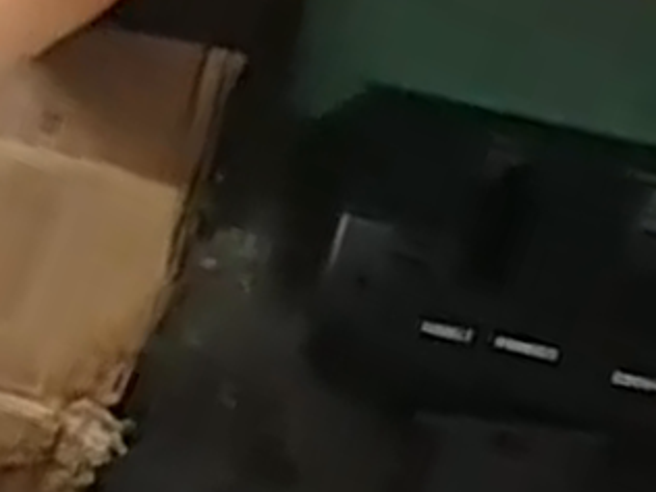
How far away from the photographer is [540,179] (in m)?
0.316

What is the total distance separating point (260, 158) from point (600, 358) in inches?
3.19

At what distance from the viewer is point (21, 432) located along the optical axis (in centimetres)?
29.9

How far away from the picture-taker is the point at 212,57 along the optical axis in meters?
0.348

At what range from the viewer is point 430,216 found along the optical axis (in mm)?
322

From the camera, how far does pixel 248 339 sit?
0.317 m

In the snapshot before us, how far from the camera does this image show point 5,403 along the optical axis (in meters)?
0.301

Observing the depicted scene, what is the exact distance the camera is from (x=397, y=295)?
0.311m

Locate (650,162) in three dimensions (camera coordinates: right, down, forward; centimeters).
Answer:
(6.1, -1.5, 31.9)

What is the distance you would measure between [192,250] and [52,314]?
32 mm

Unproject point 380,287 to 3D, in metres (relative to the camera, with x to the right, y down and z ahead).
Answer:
(0.010, 0.008, 0.312)

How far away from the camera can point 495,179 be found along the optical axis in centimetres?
31.8

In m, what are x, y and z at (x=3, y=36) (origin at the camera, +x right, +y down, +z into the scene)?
(-0.045, -0.029, 0.229)

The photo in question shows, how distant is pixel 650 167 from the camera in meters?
0.319
